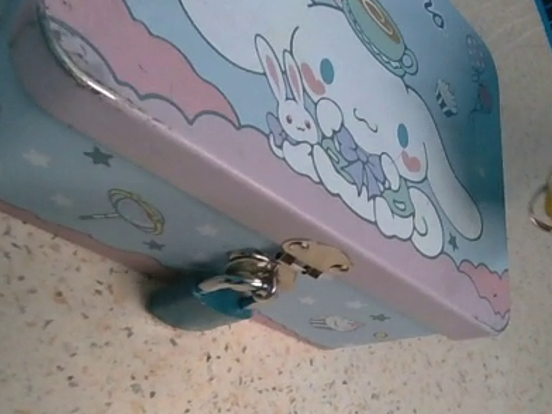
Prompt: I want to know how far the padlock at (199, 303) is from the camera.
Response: Close to 6.5 inches.

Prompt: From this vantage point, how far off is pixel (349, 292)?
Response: About 6.6 inches from the camera.

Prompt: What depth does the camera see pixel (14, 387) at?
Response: It's roughly 5.5 inches from the lens.

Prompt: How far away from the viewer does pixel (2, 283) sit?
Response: Somewhere near 5.7 inches.

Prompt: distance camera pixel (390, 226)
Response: Approximately 6.0 inches.

